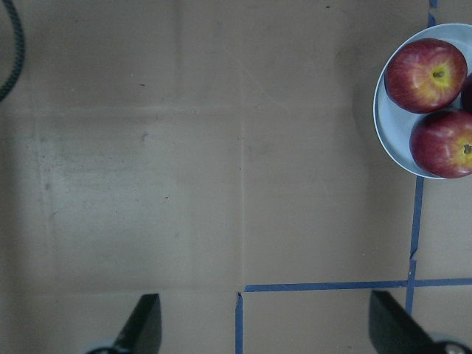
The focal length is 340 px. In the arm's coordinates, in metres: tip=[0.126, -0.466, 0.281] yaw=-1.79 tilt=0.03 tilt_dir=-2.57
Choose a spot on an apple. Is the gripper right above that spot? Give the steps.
Apple: at (426, 71)
Spot straight below the gripper: (242, 196)
Offset right in the picture ≈ 0.190 m
Offset up in the picture ≈ 0.141 m
Picture right, in the arm's axes = (cos(yaw), sin(yaw)) = (cos(-1.79), sin(-1.79)) = (-0.217, -0.976)
Picture up, in the arm's axes = (-sin(yaw), cos(yaw)) = (0.976, -0.217)
Move = offset right × picture right + offset up × picture up = 0.190 × (-0.217, -0.976) + 0.141 × (0.976, -0.217) = (0.096, -0.216) m
New position = tip + move = (0.126, -0.466) + (0.096, -0.216) = (0.222, -0.682) m
Distance to move = √(0.096² + (-0.216)²) = 0.236 m
Lined up (within 0.02 m)? 0.236 ≥ 0.02, so no
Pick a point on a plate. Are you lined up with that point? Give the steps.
Plate: at (394, 134)
Spot straight below the gripper: (242, 196)
Offset right in the picture ≈ 0.192 m
Offset up in the picture ≈ 0.077 m
Picture right, in the arm's axes = (cos(yaw), sin(yaw)) = (cos(-1.79), sin(-1.79)) = (-0.217, -0.976)
Picture up, in the arm's axes = (-sin(yaw), cos(yaw)) = (0.976, -0.217)
Move = offset right × picture right + offset up × picture up = 0.192 × (-0.217, -0.976) + 0.077 × (0.976, -0.217) = (0.033, -0.204) m
New position = tip + move = (0.126, -0.466) + (0.033, -0.204) = (0.159, -0.670) m
Distance to move = √(0.033² + (-0.204)²) = 0.207 m
Lined up (within 0.02 m)? 0.207 ≥ 0.02, so no
